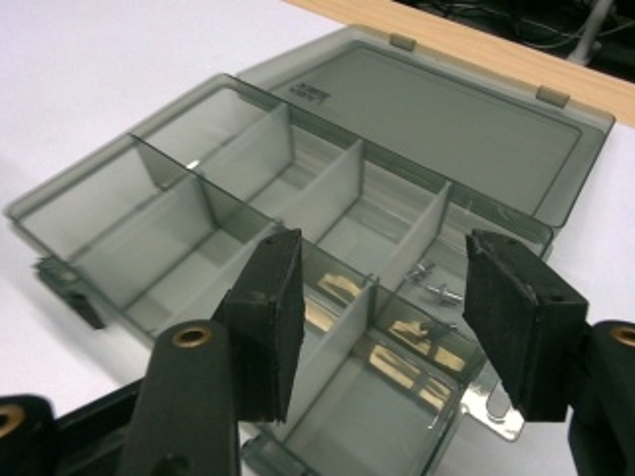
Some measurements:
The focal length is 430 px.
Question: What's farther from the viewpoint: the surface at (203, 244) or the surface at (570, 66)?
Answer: surface at (570, 66)

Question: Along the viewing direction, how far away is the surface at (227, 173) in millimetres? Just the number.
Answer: 219

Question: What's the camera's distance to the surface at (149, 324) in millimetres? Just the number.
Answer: 202

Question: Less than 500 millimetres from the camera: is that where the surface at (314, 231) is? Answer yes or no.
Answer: Yes.

